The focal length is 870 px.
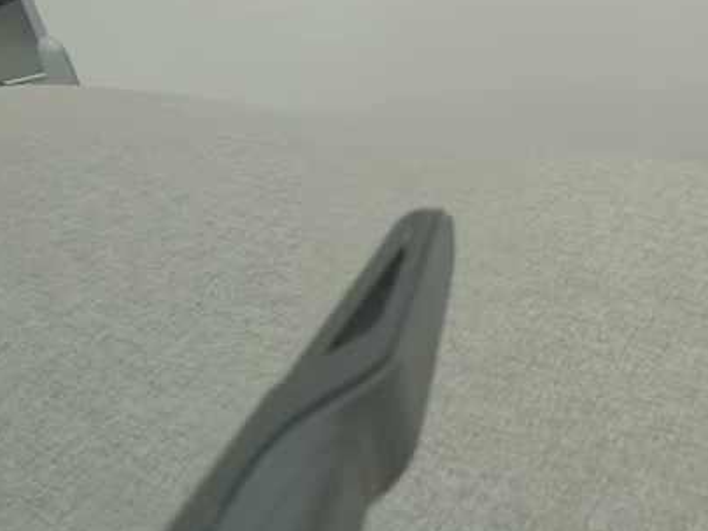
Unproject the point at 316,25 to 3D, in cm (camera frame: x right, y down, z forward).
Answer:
(-3.6, -22.9, 84.6)

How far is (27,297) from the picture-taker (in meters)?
0.347

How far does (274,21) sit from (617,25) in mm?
376

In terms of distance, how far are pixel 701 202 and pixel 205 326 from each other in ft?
0.594

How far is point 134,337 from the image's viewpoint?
0.307 meters

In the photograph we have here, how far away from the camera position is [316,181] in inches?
15.39

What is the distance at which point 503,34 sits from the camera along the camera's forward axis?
0.702 metres

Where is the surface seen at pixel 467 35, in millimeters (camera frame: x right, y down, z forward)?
(92, -197, 730)

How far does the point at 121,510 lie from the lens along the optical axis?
0.242m

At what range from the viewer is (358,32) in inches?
32.03

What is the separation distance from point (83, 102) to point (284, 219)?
259 millimetres

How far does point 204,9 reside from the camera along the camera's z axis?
0.938 m

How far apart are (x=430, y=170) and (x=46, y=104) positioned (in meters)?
0.297

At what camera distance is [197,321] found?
306 mm

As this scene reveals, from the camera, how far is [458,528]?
204 mm

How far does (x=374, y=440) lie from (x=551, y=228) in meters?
0.240

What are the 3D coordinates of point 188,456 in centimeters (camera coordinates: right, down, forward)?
(-4.1, 4.9, 25.2)
